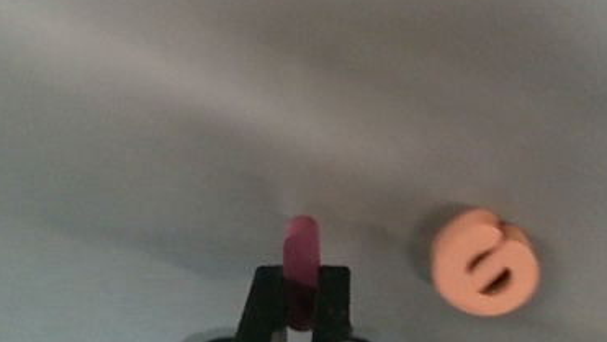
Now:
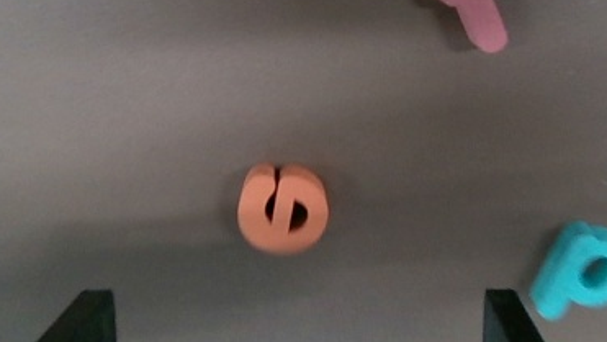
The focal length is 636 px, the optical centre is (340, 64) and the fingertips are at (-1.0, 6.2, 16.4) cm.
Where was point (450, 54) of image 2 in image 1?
out of view
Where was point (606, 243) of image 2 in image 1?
out of view
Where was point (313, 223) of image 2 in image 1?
[508, 297]
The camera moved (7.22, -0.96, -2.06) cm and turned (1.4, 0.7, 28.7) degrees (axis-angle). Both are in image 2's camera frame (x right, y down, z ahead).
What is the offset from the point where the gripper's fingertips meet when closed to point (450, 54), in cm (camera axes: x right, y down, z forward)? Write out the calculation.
Match in image 1: out of view, so can't triangulate
Estimated depth ~ 17.5 cm
Right of the camera = (x - centre x) * depth / focal length = (450 - 340) * 17.5 / 636 = 3.0 cm
Down from the camera = (y - centre y) * depth / focal length = (54 - 64) * 17.5 / 636 = -0.3 cm
Offset = (right, down, depth) - fingertips = (3.0, -0.3, 17.5) - (-1.0, 6.2, 16.4) = (4.0, -6.5, 1.1) cm
Between the fingers? no
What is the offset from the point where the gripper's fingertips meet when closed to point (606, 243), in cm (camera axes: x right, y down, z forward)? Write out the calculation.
Match in image 1: out of view, so can't triangulate
Estimated depth ~ 18.9 cm
Right of the camera = (x - centre x) * depth / focal length = (606 - 340) * 18.9 / 636 = 7.9 cm
Down from the camera = (y - centre y) * depth / focal length = (243 - 64) * 18.9 / 636 = 5.3 cm
Offset = (right, down, depth) - fingertips = (7.9, 5.3, 18.9) - (-1.0, 6.2, 16.4) = (8.9, -0.9, 2.5) cm
Between the fingers? no
